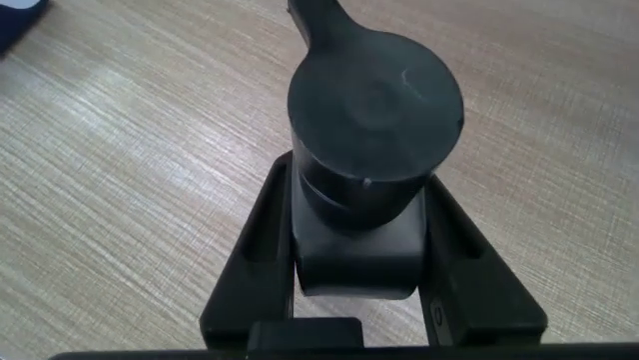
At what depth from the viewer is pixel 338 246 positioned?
0.275 ft

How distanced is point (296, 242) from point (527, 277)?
15.9 cm

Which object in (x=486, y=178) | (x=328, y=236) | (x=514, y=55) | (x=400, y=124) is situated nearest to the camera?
(x=400, y=124)

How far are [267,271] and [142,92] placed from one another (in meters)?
0.20

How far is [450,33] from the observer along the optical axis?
9.69 inches

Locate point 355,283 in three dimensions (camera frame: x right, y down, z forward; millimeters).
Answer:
(10, 28, 88)

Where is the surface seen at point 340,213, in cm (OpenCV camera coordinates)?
(0.5, 0.8, 7.4)

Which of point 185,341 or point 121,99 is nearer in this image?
point 185,341

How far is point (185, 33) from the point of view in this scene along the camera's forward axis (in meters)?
0.25

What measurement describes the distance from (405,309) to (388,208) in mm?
126

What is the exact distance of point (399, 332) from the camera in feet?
0.56

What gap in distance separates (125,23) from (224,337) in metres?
0.27

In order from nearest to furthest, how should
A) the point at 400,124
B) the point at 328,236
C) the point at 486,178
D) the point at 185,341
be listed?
the point at 400,124
the point at 328,236
the point at 185,341
the point at 486,178

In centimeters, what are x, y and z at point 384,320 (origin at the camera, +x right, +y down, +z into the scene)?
(3.5, 7.5, 17.2)

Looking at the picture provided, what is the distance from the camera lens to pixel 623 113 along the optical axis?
0.22 metres

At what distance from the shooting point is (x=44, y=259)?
0.19m

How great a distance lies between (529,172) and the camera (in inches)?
8.02

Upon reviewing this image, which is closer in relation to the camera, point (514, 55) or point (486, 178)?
point (486, 178)

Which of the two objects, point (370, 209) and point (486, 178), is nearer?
point (370, 209)

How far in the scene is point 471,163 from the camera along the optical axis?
0.21 meters

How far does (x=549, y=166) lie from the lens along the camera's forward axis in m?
0.20

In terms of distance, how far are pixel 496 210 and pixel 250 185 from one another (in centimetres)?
14.9

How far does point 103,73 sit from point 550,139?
1.022ft
